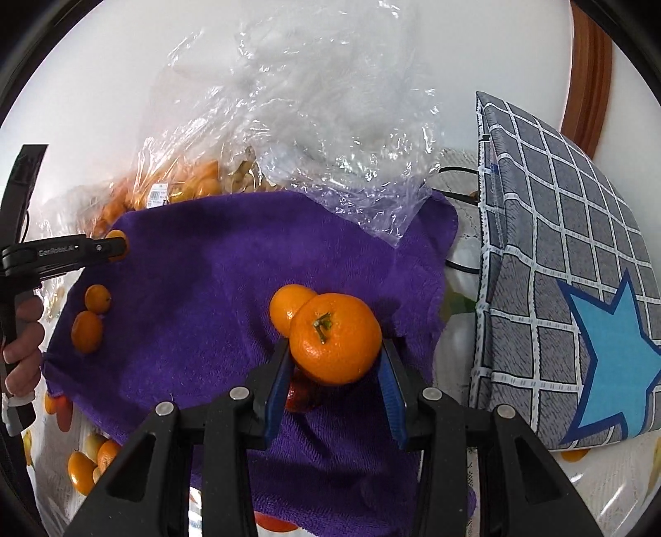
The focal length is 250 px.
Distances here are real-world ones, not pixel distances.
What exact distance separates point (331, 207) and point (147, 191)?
0.28 meters

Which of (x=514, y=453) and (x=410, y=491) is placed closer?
(x=514, y=453)

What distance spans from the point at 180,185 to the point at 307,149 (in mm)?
170

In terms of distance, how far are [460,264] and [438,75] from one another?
0.28 meters

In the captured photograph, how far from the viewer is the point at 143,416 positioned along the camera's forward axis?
0.12 meters

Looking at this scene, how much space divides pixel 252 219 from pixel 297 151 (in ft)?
0.23

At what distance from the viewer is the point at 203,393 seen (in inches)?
5.27

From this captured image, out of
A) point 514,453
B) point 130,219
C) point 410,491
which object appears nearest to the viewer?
point 514,453

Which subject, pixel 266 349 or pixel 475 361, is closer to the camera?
pixel 475 361

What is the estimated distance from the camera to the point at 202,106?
0.754ft

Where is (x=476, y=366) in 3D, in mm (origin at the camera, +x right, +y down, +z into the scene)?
(77, 47, 119)

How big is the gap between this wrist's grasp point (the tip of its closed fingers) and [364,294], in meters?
0.05

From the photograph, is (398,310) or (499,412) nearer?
(499,412)

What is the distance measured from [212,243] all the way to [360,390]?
0.18 m

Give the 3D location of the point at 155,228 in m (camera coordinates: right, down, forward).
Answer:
(-0.193, -0.057, 0.218)

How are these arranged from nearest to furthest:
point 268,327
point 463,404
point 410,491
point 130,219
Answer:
point 410,491
point 463,404
point 268,327
point 130,219

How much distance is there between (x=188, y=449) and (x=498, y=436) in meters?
0.10

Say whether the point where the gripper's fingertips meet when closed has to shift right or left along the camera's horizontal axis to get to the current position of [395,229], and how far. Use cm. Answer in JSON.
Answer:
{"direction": "right", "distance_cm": 3.5}

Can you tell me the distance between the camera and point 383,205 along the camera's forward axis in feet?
0.52

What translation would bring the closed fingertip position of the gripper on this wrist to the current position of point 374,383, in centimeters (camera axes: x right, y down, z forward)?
(2.0, 1.9, 0.0)

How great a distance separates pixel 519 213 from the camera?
0.457ft

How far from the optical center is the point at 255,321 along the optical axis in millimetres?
159

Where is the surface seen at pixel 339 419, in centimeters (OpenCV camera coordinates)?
(0.2, 7.2, 12.0)

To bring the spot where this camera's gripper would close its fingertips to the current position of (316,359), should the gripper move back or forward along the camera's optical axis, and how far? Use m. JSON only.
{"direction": "back", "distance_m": 0.031}

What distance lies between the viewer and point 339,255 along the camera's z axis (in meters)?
0.18

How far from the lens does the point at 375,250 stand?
0.17 meters

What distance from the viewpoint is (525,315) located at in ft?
0.42
